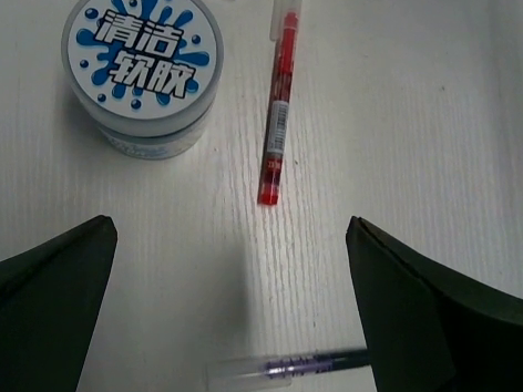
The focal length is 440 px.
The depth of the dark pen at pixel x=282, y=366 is 23.5 cm.
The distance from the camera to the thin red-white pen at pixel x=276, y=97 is 24.3 cm.
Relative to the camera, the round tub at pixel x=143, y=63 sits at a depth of 16.8 cm.
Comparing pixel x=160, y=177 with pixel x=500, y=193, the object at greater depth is pixel x=500, y=193.
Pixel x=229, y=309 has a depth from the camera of 23.3 cm.
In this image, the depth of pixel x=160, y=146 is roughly 20.0 cm.
